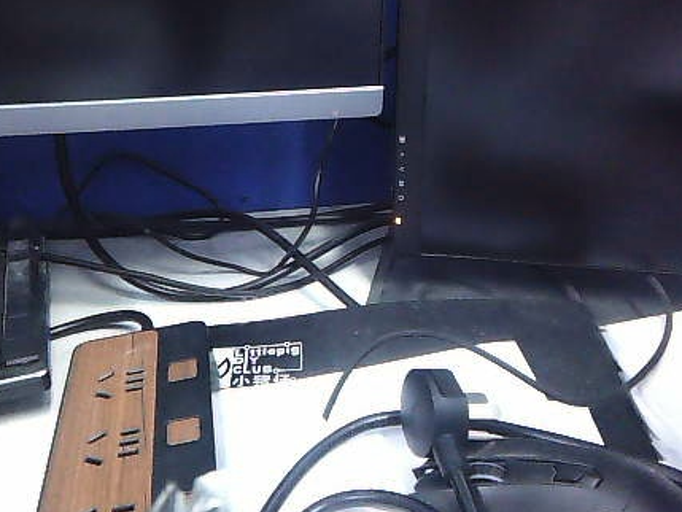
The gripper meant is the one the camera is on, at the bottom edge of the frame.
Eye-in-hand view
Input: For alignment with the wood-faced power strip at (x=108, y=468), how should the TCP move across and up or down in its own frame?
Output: left: 5.1 centimetres and down: 15.9 centimetres
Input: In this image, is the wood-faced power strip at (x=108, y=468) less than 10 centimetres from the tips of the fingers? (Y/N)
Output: N
